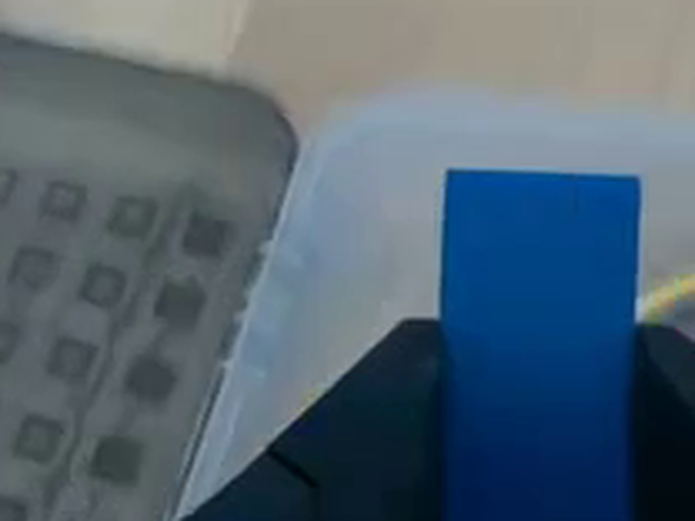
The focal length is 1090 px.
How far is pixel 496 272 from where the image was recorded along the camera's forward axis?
106 mm

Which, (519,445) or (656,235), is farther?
(656,235)

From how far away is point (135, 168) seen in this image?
25.2 centimetres

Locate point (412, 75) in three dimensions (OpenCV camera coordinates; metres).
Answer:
(0.015, -0.043, 0.248)

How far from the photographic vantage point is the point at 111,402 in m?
0.229

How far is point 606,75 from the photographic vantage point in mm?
233

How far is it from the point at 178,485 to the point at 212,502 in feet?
0.499

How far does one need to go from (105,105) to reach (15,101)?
0.024 metres

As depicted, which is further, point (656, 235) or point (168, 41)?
point (168, 41)

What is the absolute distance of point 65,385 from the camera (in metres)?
0.233

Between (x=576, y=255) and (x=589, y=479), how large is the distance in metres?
0.021

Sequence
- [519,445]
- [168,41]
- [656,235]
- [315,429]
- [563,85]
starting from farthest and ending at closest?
[168,41]
[563,85]
[656,235]
[519,445]
[315,429]

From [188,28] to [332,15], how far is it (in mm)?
38

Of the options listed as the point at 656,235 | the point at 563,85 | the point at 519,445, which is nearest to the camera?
the point at 519,445

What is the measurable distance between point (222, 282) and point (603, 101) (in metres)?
0.091

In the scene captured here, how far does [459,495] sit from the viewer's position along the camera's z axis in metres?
0.102

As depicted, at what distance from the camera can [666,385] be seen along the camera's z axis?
0.089 metres

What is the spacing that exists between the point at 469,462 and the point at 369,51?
0.166 metres

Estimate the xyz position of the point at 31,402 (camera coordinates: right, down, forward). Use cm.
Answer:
(-6.5, 2.9, 23.3)

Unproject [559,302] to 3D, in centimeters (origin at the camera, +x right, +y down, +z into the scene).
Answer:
(2.1, 0.4, 10.4)

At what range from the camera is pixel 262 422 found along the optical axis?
0.196m

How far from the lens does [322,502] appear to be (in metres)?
0.069
